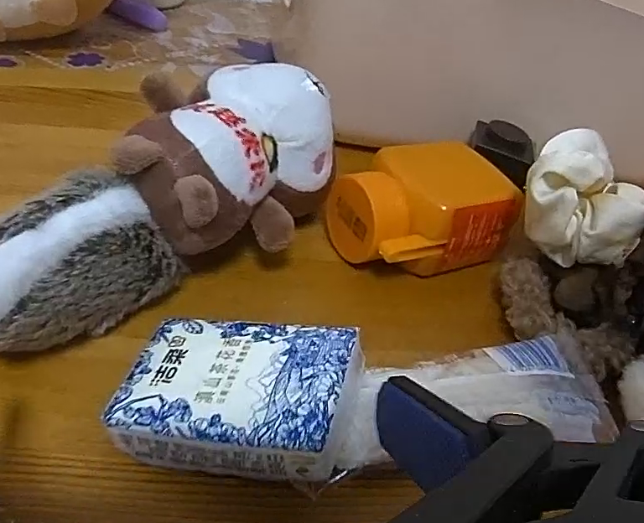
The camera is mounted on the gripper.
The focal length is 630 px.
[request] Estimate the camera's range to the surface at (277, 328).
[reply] Around 184 millimetres.
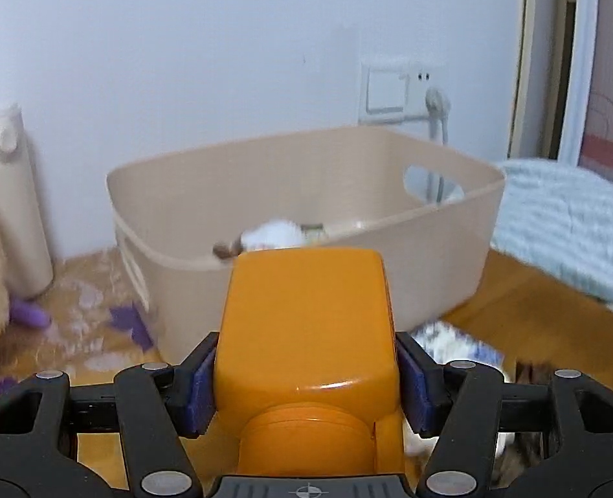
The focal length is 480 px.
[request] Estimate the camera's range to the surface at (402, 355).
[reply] Around 125 millimetres.
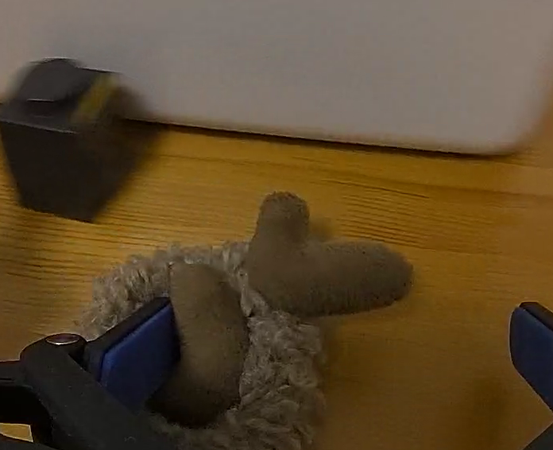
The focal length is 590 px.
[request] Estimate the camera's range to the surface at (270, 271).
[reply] Around 138 millimetres.
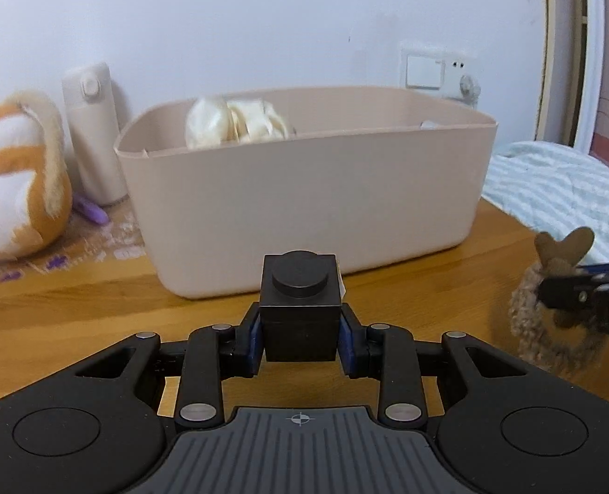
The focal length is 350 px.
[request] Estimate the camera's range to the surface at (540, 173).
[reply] Around 408 millimetres.
